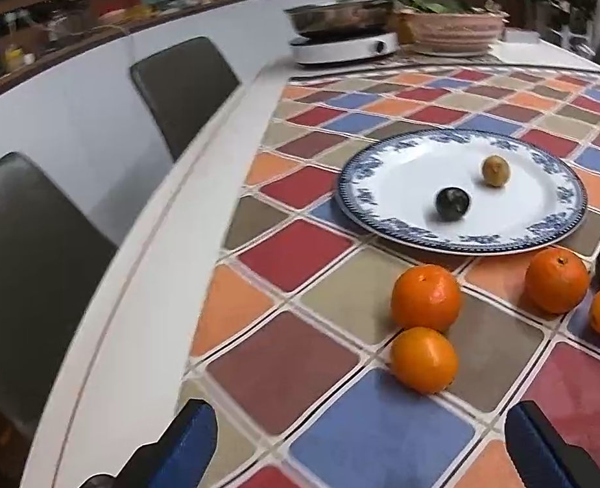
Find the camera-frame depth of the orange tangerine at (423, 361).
175 mm
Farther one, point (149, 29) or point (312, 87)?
Point (149, 29)
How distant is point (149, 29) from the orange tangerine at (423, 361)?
1584 mm
